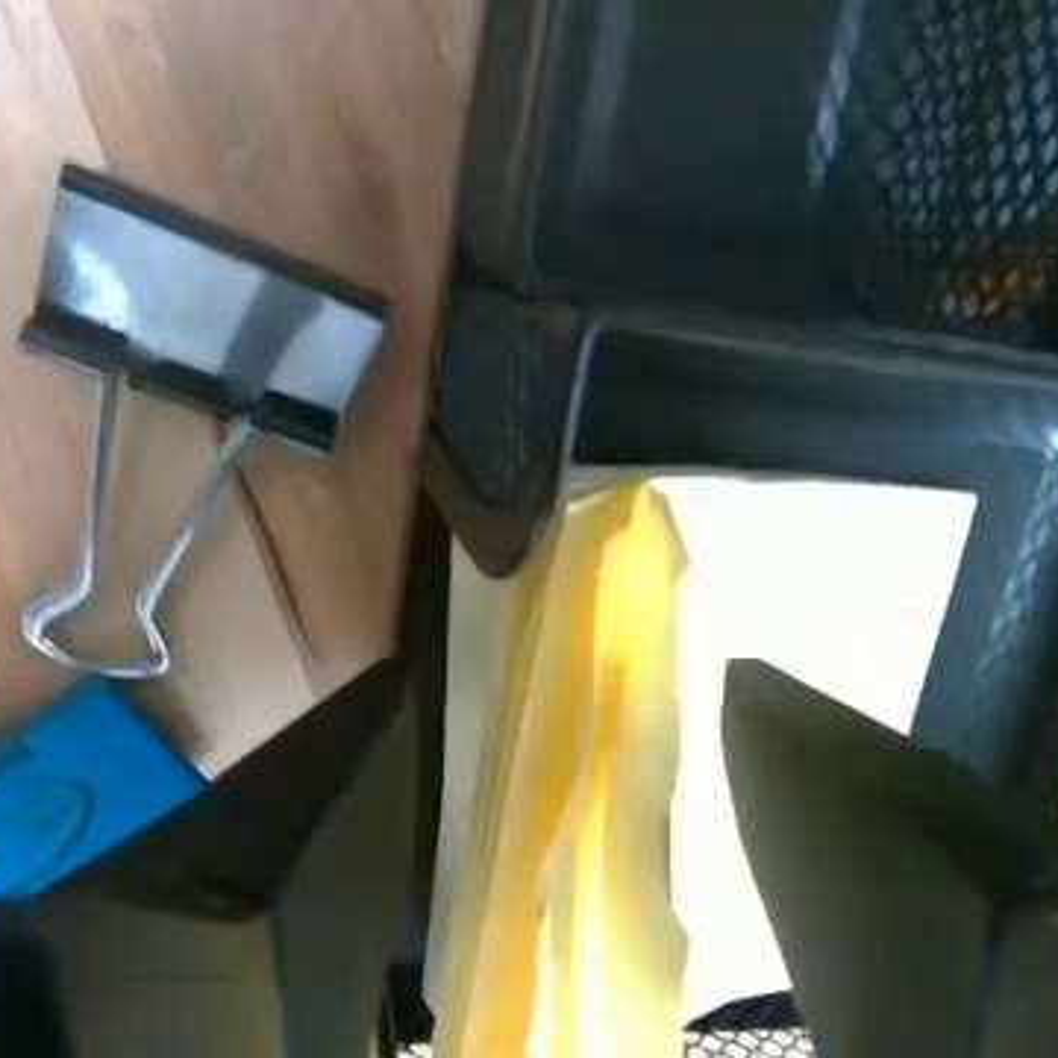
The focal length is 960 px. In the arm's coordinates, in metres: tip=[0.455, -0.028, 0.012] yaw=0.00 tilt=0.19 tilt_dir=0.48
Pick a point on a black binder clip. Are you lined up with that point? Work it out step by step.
Black binder clip: pixel (207, 310)
Spot straight below the gripper: (588, 694)
Error right in the image ≈ -0.040 m
Error up in the image ≈ 0.043 m
Image right, in the arm's axes = (cos(yaw), sin(yaw)) = (cos(0.00), sin(0.00)) = (1.000, 0.000)
Image up, in the arm's axes = (-sin(yaw), cos(yaw)) = (0.000, 1.000)
Move = error right × image right + error up × image up = -0.040 × (1.000, 0.000) + 0.043 × (0.000, 1.000) = (-0.040, 0.043) m
Goal = tip + move = (0.455, -0.028) + (-0.040, 0.043) = (0.415, 0.015) m
Length of the move = √((-0.040)² + 0.043²) = 0.059 m
Lined up (within 0.02 m)? 0.059 ≥ 0.02, so no
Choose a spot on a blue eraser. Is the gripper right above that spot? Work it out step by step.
Blue eraser: pixel (7, 809)
Spot straight below the gripper: (588, 694)
Error right in the image ≈ -0.066 m
Error up in the image ≈ -0.012 m
Image right, in the arm's axes = (cos(yaw), sin(yaw)) = (cos(0.00), sin(0.00)) = (1.000, 0.000)
Image up, in the arm's axes = (-sin(yaw), cos(yaw)) = (0.000, 1.000)
Move = error right × image right + error up × image up = -0.066 × (1.000, 0.000) + (-0.012) × (0.000, 1.000) = (-0.066, -0.012) m
Goal = tip + move = (0.455, -0.028) + (-0.066, -0.012) = (0.389, -0.040) m
Length of the move = √((-0.066)² + (-0.012)²) = 0.067 m
Lined up (within 0.02 m)? 0.067 ≥ 0.02, so no
